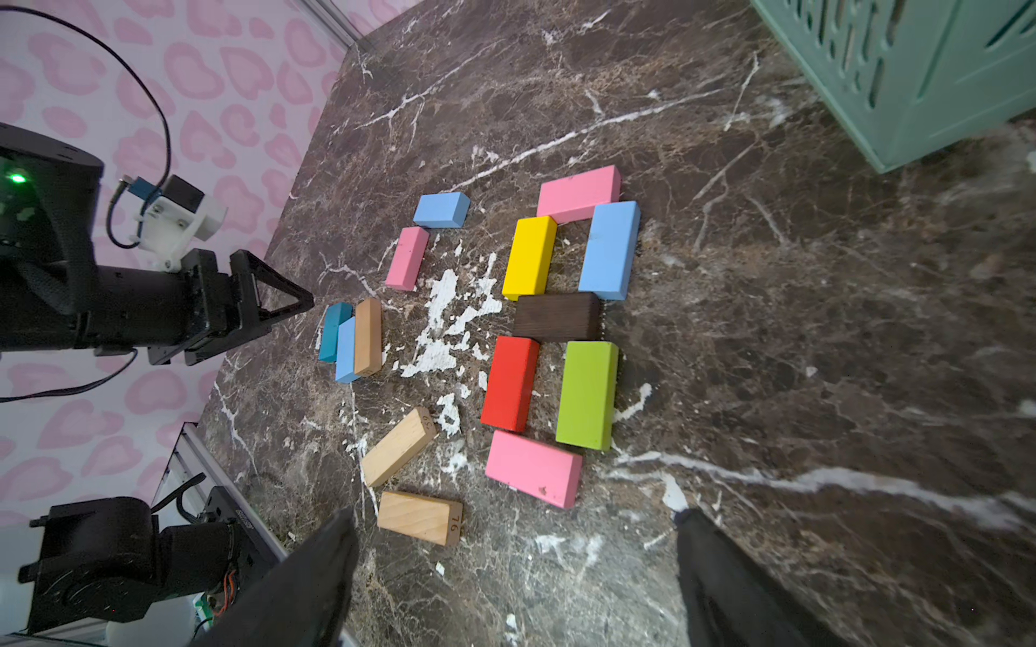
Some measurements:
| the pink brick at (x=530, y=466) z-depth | 9.0 inches |
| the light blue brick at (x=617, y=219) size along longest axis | 2.5 inches |
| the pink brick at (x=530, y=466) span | 2.4 inches |
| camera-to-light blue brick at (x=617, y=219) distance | 9.6 inches |
